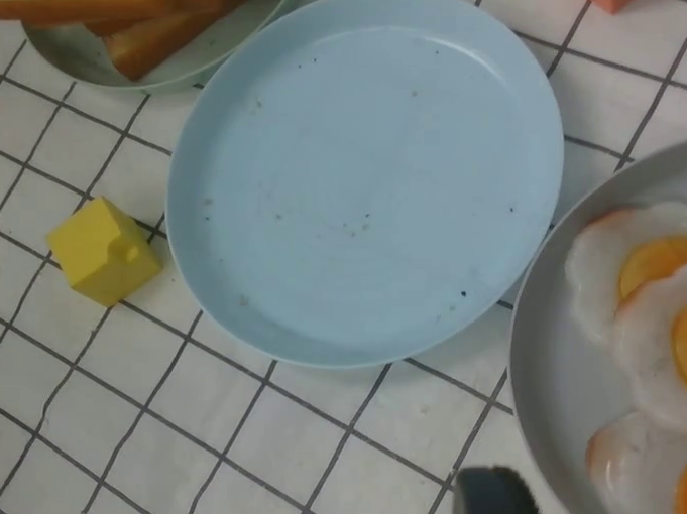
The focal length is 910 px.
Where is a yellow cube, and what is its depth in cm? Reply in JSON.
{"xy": [107, 259], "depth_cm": 43.4}
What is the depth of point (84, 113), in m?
0.509
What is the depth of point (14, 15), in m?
0.467
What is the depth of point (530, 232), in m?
0.393
